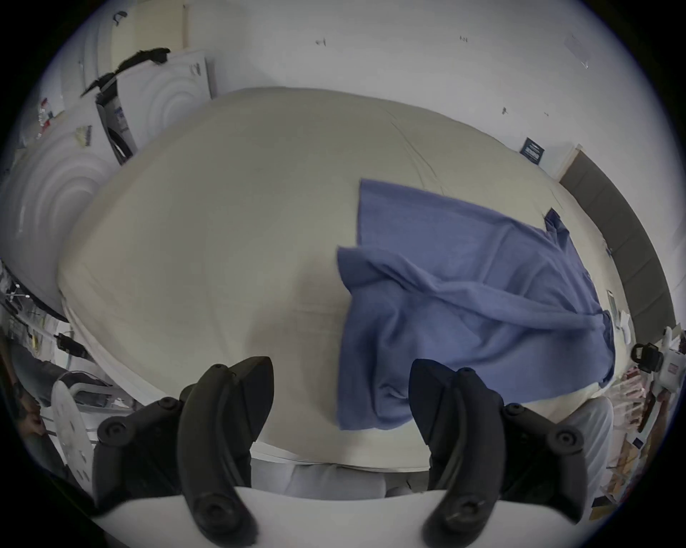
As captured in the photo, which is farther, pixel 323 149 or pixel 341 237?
pixel 323 149

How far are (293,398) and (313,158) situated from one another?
332 millimetres

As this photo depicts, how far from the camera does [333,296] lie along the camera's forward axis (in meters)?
0.187

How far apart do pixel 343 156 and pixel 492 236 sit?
274mm

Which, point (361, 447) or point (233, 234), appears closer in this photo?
point (361, 447)

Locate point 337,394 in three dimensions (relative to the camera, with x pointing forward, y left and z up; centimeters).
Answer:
(14.4, 0.5, -9.6)

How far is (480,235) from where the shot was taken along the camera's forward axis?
244mm

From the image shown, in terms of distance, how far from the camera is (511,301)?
17.2 cm

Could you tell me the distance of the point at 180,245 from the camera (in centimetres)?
19.6

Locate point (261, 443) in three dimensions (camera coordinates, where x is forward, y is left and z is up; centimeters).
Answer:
(11.6, 6.5, -13.5)

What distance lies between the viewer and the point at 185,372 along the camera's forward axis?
5.23 inches

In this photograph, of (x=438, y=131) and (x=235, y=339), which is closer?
(x=235, y=339)

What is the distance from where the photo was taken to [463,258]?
22.2 centimetres

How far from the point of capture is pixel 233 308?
17.0 centimetres

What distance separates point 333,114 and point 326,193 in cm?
36.7

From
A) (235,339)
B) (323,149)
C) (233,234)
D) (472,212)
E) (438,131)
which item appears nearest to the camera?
(235,339)

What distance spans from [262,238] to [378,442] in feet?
0.747

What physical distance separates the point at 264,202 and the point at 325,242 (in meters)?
0.104

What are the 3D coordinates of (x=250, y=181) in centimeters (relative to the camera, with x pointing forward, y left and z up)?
(25.9, 13.8, 13.9)

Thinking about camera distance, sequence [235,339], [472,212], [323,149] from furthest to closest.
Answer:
[323,149], [472,212], [235,339]

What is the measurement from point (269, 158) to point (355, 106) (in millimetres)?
439

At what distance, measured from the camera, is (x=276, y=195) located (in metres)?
0.246

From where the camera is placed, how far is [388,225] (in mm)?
237
